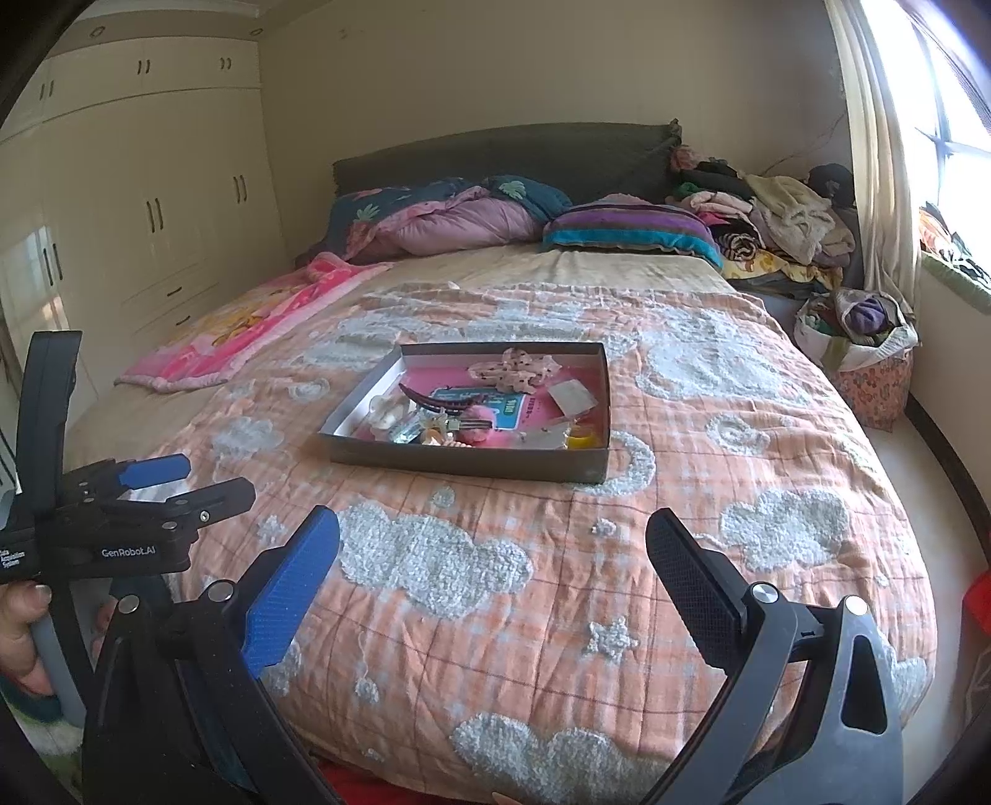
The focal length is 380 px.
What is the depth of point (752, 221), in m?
1.24
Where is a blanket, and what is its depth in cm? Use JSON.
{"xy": [215, 345], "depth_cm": 83.8}
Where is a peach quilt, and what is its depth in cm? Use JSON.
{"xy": [490, 635], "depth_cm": 22.8}
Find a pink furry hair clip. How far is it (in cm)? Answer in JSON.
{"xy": [518, 373], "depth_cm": 45.2}
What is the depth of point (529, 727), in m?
0.17
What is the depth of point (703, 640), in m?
0.07
